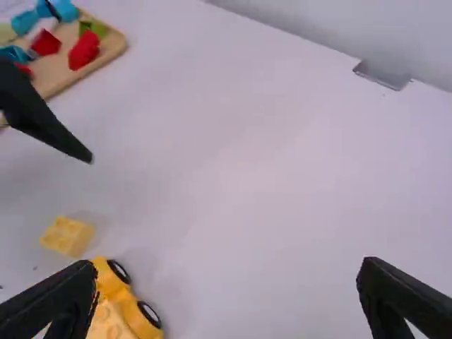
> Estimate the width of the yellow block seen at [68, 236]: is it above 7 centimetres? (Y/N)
N.
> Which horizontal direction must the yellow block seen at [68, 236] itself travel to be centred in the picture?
right
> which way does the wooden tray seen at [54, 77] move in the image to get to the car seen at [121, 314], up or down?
down
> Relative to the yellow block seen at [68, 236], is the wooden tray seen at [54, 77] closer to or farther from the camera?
farther
